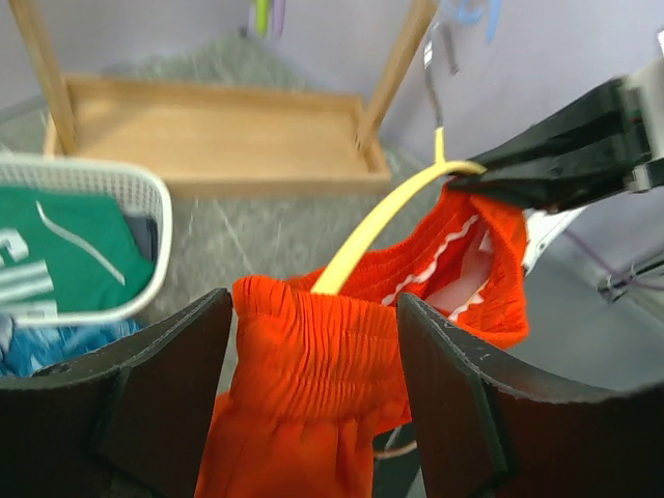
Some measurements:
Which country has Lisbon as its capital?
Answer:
Portugal
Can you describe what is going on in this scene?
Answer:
Dark grippers are holding a bright orange-red garment that has a yellow hanger partly inside it. Behind it there is a light wooden frame standing on a grey floor, and a white basket with green and blue fabric sits on the left.
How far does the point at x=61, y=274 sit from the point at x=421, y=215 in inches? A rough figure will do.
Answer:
24 inches.
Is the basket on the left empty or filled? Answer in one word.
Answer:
Filled
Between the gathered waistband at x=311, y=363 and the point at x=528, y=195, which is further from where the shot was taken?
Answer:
The point at x=528, y=195.
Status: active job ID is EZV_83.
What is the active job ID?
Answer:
EZV_83
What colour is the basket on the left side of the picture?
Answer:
The basket is white.
